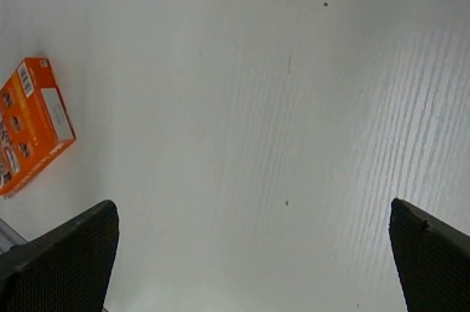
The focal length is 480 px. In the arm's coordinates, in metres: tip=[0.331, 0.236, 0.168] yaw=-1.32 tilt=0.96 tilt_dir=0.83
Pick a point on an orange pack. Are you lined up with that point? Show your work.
Orange pack: at (23, 131)
Spot straight below the gripper: (422, 156)
Gap right in the image ≈ -0.426 m
Gap up in the image ≈ 0.000 m
Image right, in the arm's axes = (cos(yaw), sin(yaw)) = (cos(-1.32), sin(-1.32)) = (0.248, -0.969)
Image up, in the arm's axes = (-sin(yaw), cos(yaw)) = (0.969, 0.248)
Move = gap right × image right + gap up × image up = -0.426 × (0.248, -0.969) + 0.000 × (0.969, 0.248) = (-0.106, 0.413) m
Target = tip + move = (0.331, 0.236) + (-0.106, 0.413) = (0.225, 0.649) m
Distance to move = √((-0.106)² + 0.413²) = 0.426 m
Lined up (within 0.02 m)? 0.426 ≥ 0.02, so no
